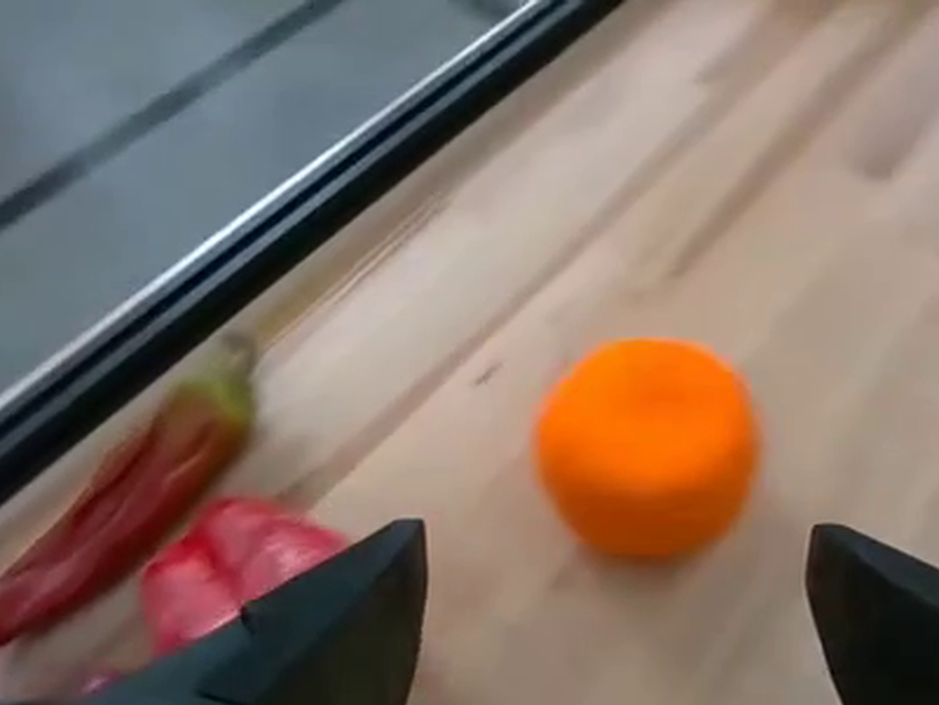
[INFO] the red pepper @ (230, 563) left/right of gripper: left
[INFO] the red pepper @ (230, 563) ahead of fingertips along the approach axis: 11.5 cm
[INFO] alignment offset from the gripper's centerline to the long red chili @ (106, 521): left by 17.3 cm, then down by 6.7 cm
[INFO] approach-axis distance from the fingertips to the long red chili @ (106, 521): 14.3 cm
